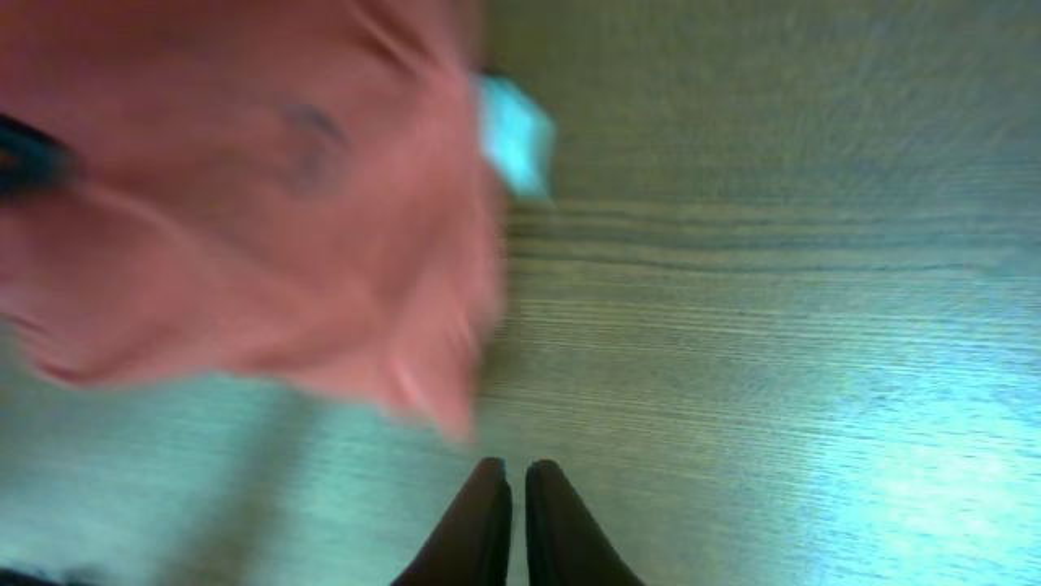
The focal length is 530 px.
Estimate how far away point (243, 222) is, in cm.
29.1
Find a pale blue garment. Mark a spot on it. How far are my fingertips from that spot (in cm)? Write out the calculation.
Where the fingertips would meet: at (514, 485), depth ≈ 9.5 cm
Pale blue garment: at (518, 131), depth ≈ 23.1 cm
Forward = object depth − fingertip depth = 23.1 − 9.5 = 13.6 cm
Right of the fingertips ≈ 0.1 cm
Down from the fingertips ≈ -10.5 cm
Straight-line distance = √(forward² + right² + down²) = √(13.6² + 0.1² + (-10.5)²) = 17.2 cm
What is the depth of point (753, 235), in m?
0.214
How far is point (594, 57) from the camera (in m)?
0.214
